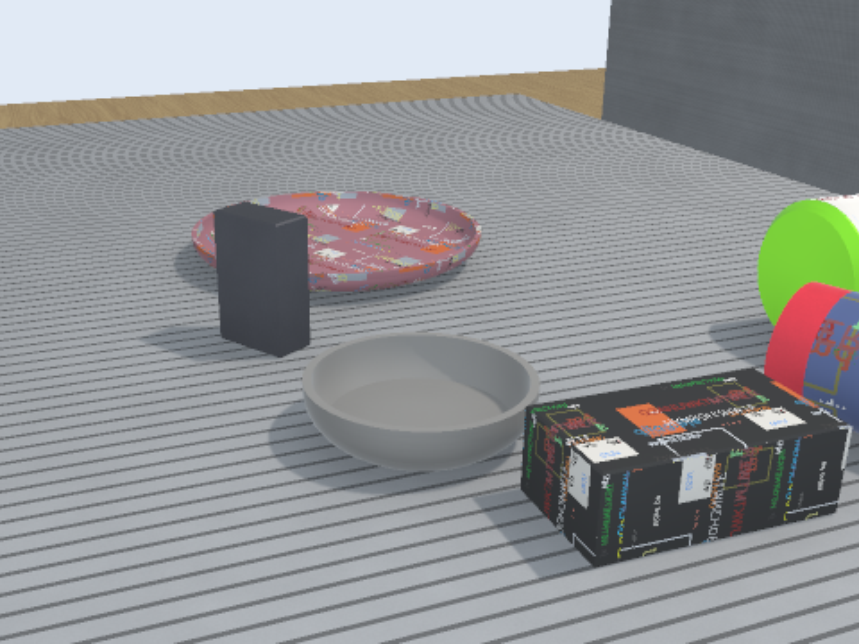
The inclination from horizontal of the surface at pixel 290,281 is 90°.
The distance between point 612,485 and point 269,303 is 19 cm.
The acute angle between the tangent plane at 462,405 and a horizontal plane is 0°.
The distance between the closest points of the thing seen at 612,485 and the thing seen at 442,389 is 1 cm.
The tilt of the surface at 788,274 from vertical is 0°.
